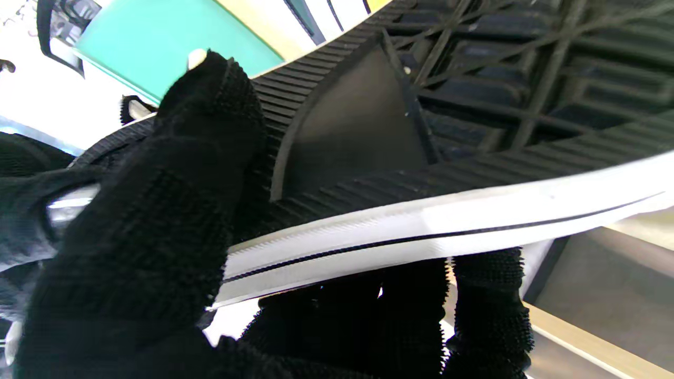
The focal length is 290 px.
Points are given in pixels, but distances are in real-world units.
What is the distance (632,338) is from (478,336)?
0.373 meters

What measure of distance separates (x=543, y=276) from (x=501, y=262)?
0.361 metres

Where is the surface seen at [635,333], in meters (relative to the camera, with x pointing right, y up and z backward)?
(0.346, -0.149, -0.317)

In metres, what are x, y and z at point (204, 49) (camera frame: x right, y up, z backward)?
(-0.158, 0.192, -0.361)

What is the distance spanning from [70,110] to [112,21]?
8.249 ft

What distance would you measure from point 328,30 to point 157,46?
0.865ft

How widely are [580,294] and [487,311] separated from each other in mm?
362

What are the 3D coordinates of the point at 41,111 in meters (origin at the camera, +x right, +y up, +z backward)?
(-2.100, 0.653, -2.065)

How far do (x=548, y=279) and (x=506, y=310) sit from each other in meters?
0.360

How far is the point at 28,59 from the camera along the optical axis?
1976mm

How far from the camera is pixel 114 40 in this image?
0.324m

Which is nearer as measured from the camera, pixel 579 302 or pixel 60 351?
pixel 60 351

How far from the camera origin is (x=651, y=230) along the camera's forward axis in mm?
301

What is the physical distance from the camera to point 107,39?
0.321 metres

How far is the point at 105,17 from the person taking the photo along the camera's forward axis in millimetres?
319

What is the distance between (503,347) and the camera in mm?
100

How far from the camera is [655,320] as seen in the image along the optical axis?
1.030 ft

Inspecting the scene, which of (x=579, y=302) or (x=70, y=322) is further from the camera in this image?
(x=579, y=302)

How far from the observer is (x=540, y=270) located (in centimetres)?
38.6

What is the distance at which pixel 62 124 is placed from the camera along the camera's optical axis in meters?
2.120
